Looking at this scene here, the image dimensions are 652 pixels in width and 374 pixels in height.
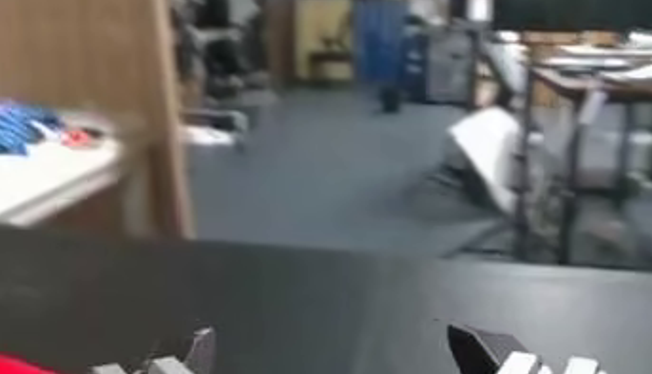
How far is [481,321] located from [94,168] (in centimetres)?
75.9

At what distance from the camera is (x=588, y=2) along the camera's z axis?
198.4 cm

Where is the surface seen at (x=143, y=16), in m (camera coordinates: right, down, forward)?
(-0.424, -0.396, 1.442)

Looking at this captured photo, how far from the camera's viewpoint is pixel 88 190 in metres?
1.01

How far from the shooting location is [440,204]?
3.44 meters

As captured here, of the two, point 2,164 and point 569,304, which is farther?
point 2,164

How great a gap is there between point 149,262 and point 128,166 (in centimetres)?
54.3

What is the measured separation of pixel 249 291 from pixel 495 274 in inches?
8.99

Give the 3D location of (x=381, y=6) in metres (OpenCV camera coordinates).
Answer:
(0.544, -1.799, 6.293)

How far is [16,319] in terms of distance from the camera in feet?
1.78

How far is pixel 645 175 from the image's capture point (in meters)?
3.46

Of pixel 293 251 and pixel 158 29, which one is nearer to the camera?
pixel 293 251

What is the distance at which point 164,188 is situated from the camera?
4.196 feet

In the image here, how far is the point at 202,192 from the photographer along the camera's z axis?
3.86 metres

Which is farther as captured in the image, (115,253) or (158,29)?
(158,29)

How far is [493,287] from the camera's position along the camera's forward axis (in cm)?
56.1

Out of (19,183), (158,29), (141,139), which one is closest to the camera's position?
(19,183)

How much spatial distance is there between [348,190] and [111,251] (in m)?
3.11

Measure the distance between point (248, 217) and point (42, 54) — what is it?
1.98m

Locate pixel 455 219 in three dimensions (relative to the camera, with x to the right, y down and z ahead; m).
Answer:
(0.650, 0.163, 3.191)

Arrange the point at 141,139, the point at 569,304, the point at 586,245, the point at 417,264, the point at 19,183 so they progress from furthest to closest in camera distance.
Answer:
the point at 586,245
the point at 141,139
the point at 19,183
the point at 417,264
the point at 569,304

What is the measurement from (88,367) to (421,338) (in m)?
0.25

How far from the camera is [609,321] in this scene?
0.50m
